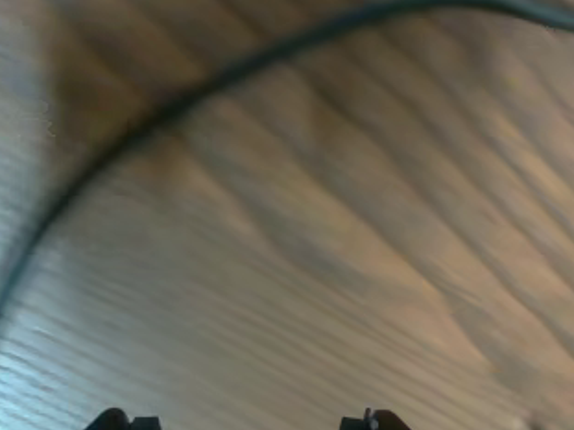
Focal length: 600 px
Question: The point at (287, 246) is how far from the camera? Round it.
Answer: It's 6 inches away.

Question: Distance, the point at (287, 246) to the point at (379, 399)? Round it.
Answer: Roughly 2 inches.

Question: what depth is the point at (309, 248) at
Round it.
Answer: 6 inches, roughly.

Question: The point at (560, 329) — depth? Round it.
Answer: I'd estimate 8 inches.

